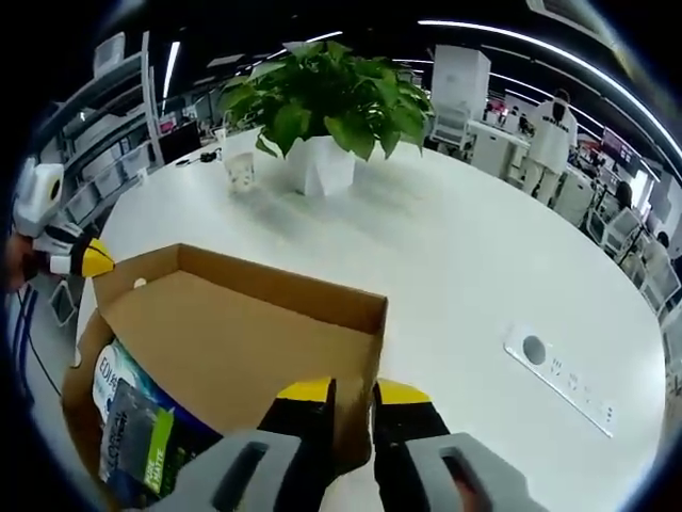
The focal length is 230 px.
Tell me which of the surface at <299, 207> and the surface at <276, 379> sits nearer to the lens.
The surface at <276, 379>

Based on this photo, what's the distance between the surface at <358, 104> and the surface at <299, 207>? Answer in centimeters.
21.5 centimeters

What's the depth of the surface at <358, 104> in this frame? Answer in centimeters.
28.4 centimeters

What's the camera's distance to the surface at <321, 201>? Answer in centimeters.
41.4 centimeters

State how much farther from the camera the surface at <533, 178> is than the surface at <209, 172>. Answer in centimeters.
106.1 centimeters

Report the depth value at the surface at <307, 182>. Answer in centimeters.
39.8 centimeters

